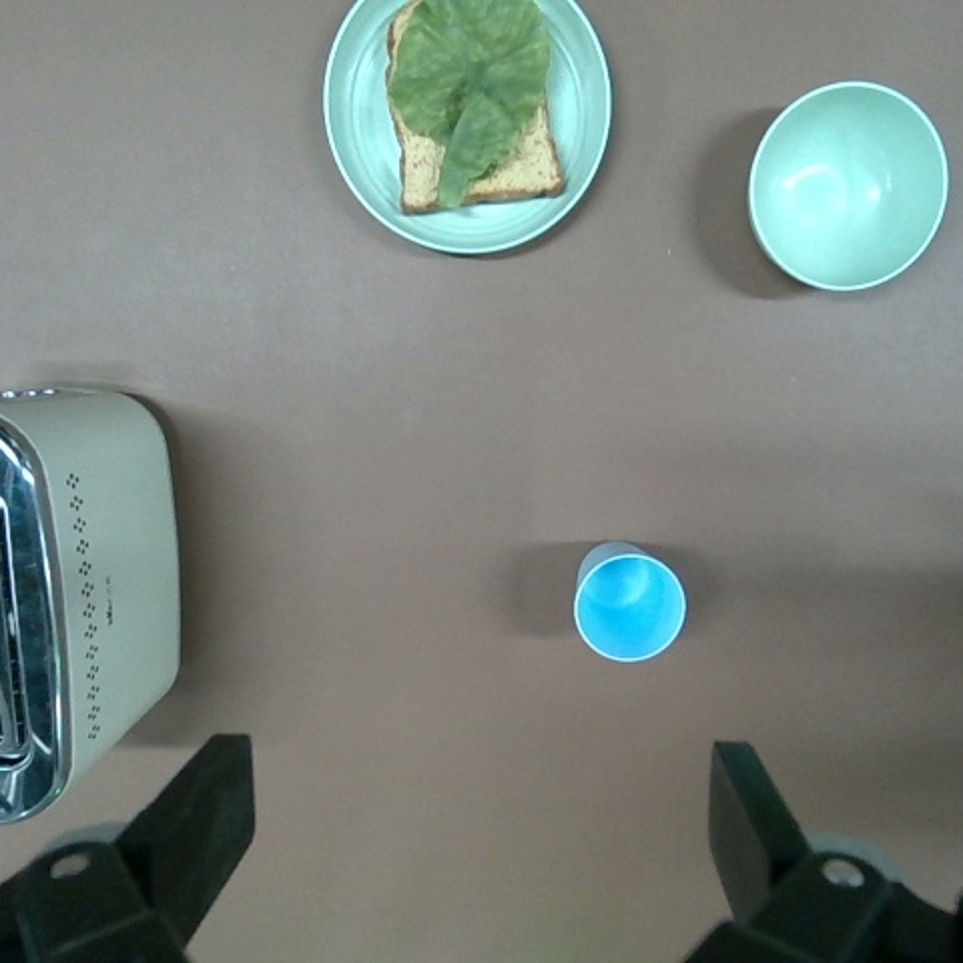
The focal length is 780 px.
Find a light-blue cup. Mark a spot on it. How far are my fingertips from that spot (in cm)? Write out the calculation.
Where the fingertips would meet: at (483, 784), depth ≈ 16.4 cm
Light-blue cup: at (630, 600), depth ≈ 60.5 cm
Forward = object depth − fingertip depth = 60.5 − 16.4 = 44.1 cm
Right of the fingertips ≈ 8.7 cm
Down from the fingertips ≈ 2.4 cm
Total distance = √(forward² + right² + down²) = √(44.1² + 8.7² + 2.4²) = 45.0 cm
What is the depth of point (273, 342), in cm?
58.5
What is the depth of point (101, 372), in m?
0.587
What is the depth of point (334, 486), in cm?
60.5
